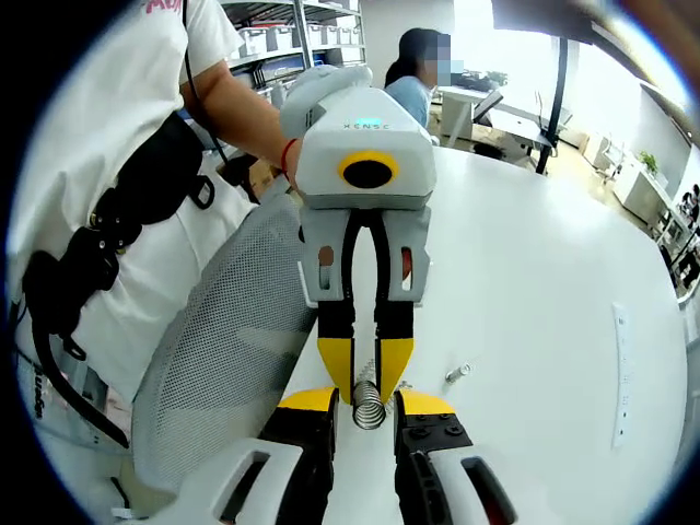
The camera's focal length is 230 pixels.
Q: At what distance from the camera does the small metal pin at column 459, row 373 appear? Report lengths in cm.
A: 21.7 cm.
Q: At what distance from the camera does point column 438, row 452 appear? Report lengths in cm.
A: 5.8 cm.
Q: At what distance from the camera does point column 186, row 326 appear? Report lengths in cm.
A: 21.4 cm.
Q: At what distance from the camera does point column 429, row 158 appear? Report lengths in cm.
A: 9.0 cm.
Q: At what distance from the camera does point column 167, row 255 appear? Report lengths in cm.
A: 14.6 cm.
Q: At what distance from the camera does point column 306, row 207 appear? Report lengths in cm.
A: 13.9 cm.
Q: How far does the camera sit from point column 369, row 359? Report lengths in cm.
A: 28.9 cm.
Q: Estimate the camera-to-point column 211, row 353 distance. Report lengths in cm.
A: 23.4 cm.
